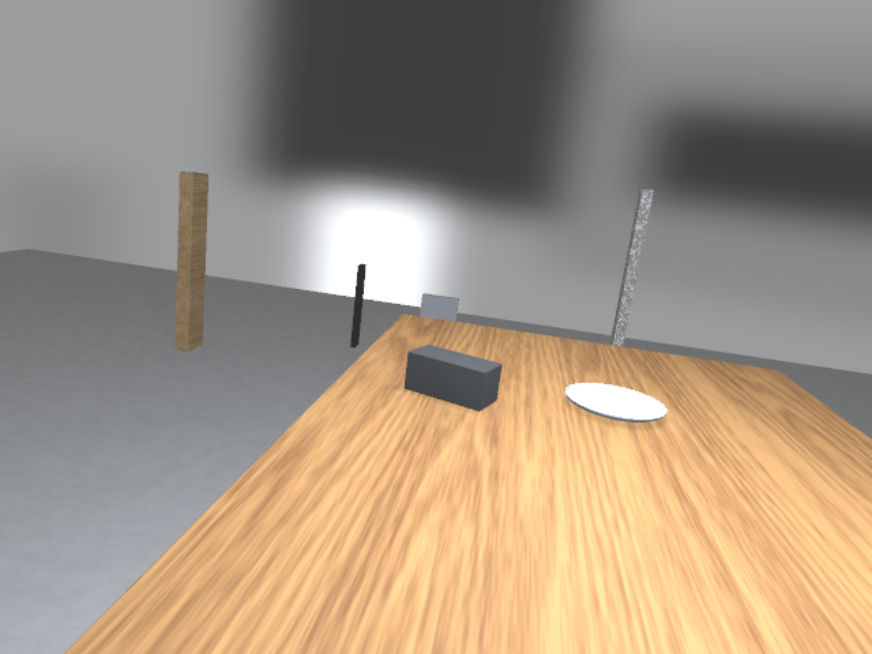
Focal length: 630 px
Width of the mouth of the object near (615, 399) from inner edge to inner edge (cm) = 14
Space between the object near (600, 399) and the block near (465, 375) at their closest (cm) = 10
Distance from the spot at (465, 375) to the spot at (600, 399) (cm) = 23
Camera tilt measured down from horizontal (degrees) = 13
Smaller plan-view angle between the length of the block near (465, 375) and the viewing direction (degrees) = 63
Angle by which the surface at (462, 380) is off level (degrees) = 90
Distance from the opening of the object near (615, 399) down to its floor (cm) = 1
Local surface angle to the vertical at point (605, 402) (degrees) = 90
